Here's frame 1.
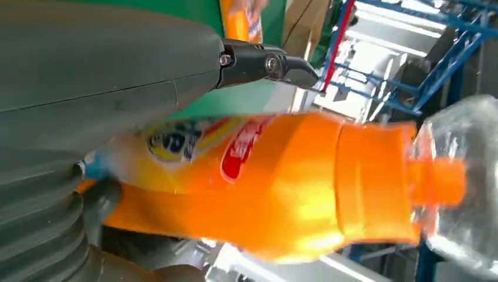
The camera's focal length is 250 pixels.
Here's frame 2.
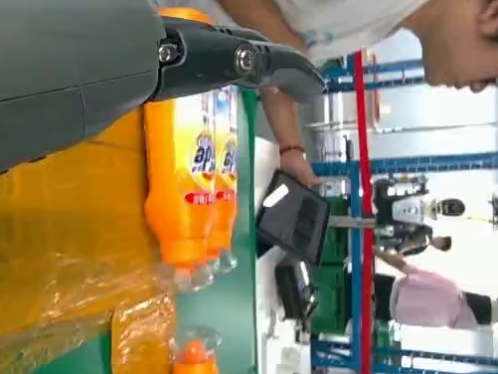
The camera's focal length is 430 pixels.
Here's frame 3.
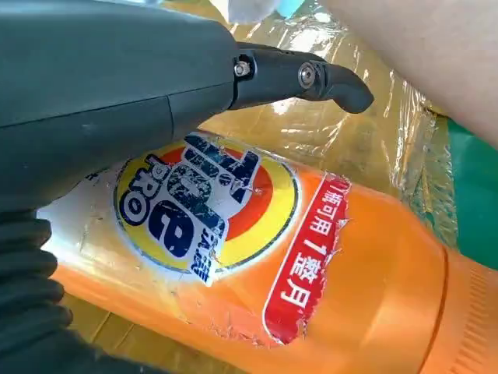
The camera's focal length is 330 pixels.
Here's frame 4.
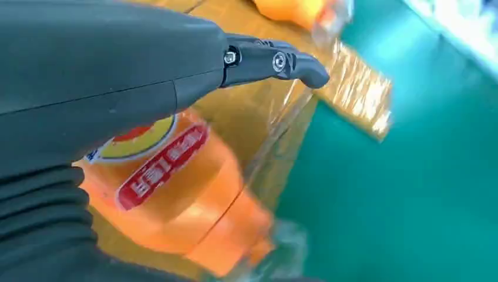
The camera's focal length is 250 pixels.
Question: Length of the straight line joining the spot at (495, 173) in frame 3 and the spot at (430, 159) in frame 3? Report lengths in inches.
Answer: about 1.7 inches

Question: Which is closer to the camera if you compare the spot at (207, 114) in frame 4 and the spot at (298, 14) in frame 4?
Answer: the spot at (207, 114) in frame 4

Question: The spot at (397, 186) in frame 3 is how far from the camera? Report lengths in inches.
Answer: about 7.8 inches

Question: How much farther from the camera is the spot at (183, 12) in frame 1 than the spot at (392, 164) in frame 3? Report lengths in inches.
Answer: 7.5 inches

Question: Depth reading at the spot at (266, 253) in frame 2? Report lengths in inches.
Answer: about 36.5 inches

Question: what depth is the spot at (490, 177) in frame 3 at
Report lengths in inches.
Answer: about 7.9 inches

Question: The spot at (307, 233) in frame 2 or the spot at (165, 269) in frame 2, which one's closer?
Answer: the spot at (165, 269) in frame 2

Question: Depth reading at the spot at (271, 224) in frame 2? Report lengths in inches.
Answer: about 33.9 inches

